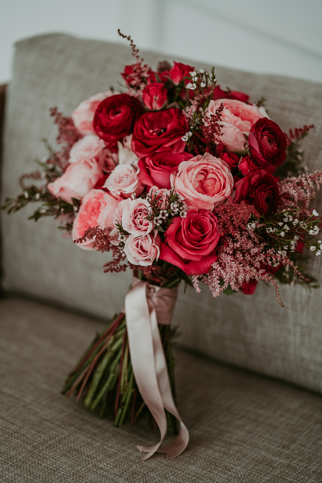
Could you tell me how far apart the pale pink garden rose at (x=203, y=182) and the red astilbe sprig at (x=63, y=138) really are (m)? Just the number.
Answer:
0.240
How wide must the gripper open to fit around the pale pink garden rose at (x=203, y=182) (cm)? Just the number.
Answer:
6.9
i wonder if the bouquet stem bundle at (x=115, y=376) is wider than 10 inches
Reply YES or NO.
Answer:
NO.
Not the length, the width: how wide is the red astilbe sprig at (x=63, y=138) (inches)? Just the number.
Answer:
1.4
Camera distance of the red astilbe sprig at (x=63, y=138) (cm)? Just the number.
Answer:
80.9
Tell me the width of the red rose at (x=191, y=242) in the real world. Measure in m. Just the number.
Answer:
0.069
